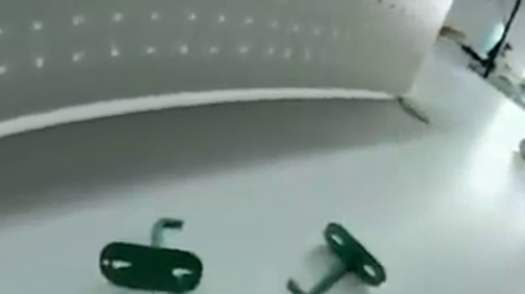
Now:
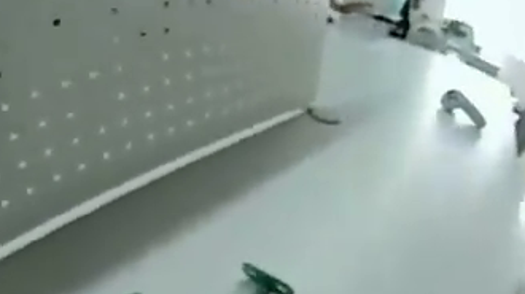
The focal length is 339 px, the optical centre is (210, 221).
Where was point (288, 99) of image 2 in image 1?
[384, 79]
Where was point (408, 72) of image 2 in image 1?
[490, 105]
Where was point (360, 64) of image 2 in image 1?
[446, 80]
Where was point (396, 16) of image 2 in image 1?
[484, 55]
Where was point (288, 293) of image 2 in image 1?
[377, 278]
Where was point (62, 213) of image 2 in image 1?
[108, 101]
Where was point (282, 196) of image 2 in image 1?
[368, 169]
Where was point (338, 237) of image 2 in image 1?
[421, 235]
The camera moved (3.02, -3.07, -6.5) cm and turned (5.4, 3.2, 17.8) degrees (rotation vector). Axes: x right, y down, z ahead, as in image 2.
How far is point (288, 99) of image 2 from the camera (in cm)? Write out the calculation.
Same point in image 1: (384, 79)
Lens distortion: too large to triangulate
Estimated depth ≈ 46.4 cm
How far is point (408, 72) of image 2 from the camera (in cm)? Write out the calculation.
Same point in image 1: (490, 105)
Lens distortion: too large to triangulate
Estimated depth ≈ 84.0 cm
